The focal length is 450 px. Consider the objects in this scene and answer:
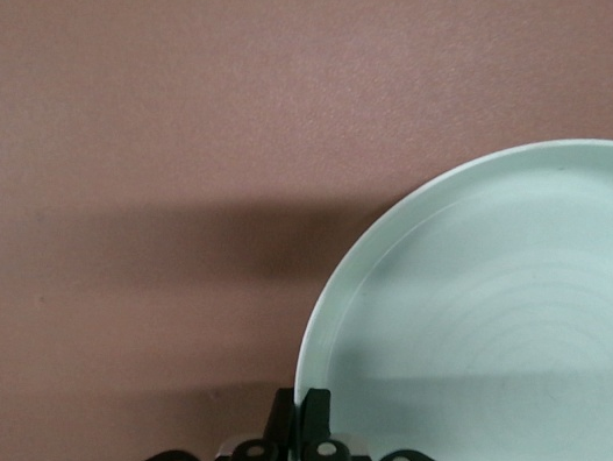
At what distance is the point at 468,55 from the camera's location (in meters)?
0.145

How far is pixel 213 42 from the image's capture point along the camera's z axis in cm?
15.1

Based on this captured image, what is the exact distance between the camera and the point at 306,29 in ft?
0.485

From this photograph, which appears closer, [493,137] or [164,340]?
[493,137]

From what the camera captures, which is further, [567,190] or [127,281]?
[127,281]

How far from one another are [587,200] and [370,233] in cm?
7.1

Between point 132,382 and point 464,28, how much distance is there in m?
0.171

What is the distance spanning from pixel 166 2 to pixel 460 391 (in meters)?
0.165

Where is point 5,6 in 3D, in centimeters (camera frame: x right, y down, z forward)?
(-9.9, -7.3, 15.5)

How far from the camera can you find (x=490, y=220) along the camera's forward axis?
145mm

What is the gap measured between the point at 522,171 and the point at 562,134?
0.021 m

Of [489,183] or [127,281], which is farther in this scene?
[127,281]

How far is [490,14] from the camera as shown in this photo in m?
0.142

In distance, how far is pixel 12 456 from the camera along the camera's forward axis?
0.180 metres

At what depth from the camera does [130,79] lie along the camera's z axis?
15.5cm

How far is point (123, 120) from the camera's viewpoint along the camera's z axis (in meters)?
0.157

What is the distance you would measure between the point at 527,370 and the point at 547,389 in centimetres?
1.0

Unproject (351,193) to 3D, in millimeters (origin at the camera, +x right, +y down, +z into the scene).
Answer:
(16, -12, 154)

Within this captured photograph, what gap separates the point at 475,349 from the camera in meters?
0.154

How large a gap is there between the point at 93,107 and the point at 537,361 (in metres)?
0.177

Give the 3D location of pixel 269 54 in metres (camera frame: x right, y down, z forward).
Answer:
(-0.012, -0.058, 0.150)
